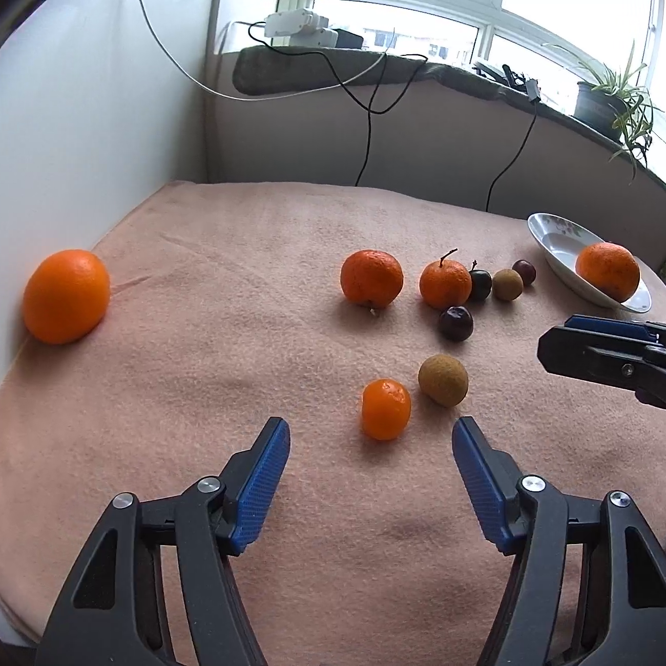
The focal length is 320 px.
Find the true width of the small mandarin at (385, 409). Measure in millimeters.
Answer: 23 millimeters
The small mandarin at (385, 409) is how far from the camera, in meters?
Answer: 0.137 meters
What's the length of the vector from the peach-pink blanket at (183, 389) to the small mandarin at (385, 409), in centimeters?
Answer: 10.6 centimeters
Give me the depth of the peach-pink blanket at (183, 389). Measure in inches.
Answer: 5.7 inches
